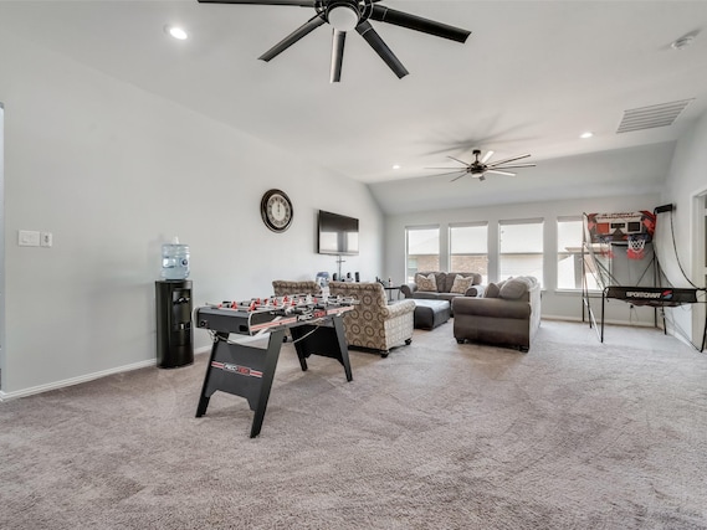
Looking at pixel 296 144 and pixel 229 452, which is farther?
pixel 296 144

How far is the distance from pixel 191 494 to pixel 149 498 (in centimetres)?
19

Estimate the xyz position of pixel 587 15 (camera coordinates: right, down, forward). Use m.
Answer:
(1.67, -1.78, 2.25)

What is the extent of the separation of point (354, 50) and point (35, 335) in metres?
3.59

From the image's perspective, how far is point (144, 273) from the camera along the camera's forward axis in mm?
3579

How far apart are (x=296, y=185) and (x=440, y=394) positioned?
13.3 ft

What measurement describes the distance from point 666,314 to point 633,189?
89.0 inches

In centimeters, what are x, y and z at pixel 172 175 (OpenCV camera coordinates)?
(-205, -102, 383)

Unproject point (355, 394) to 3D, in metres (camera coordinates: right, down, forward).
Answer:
(0.03, 1.09, 2.77)

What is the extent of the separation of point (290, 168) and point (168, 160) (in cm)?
196

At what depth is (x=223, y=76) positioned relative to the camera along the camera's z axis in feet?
10.6

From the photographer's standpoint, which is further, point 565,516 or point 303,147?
point 303,147

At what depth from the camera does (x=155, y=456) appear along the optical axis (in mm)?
1932

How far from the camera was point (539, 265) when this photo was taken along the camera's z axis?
21.8 ft

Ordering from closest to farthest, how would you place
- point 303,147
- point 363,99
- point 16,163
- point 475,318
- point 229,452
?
1. point 229,452
2. point 16,163
3. point 363,99
4. point 475,318
5. point 303,147

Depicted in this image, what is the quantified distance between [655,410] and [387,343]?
239cm

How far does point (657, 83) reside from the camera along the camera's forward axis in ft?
10.2

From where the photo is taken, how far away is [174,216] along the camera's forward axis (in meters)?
3.85

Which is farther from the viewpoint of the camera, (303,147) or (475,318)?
(303,147)

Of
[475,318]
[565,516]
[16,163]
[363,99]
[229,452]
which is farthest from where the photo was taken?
[475,318]

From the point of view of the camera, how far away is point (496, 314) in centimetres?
408

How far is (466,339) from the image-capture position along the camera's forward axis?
438 cm

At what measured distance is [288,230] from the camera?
17.6 feet
